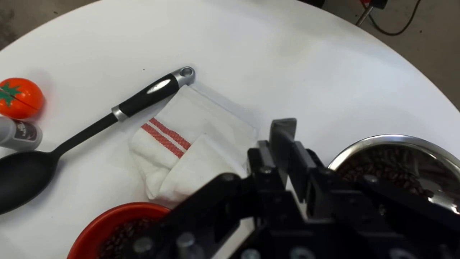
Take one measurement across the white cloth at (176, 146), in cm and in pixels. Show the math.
Real size ≈ 15.7 cm
Opposite edges: (135, 163), (241, 120)
Size in pixels = √((241 - 135)² + (163 - 120)²) = 114 px
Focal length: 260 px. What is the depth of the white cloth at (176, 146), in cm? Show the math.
Depth = focal length · real size / size in pixels = 260 · 15.7 / 114 = 35.8 cm
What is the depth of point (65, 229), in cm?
35.4
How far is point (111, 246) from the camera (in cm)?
31.8
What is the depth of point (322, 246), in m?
0.083
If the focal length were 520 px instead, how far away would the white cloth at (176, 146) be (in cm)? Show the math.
Depth = focal length · real size / size in pixels = 520 · 15.7 / 114 = 71.6 cm
